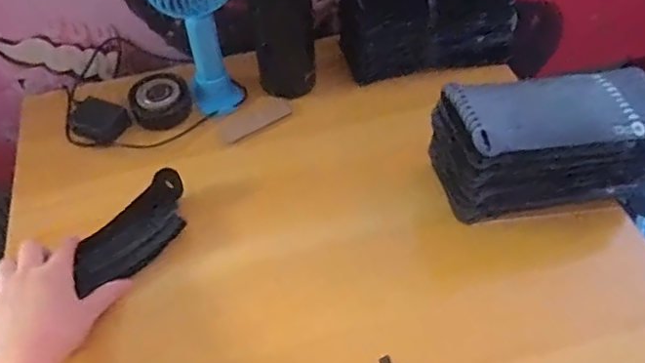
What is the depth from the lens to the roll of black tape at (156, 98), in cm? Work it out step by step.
Edge pixels: (127, 101), (192, 101)
Physical span across the line of sight ≈ 7.6 cm
Apparent span = 192 − 127 = 65 px
Focal length ≈ 570 px
Depth = focal length × physical span / apparent span = 570 × 7.6 / 65 = 66.6 cm
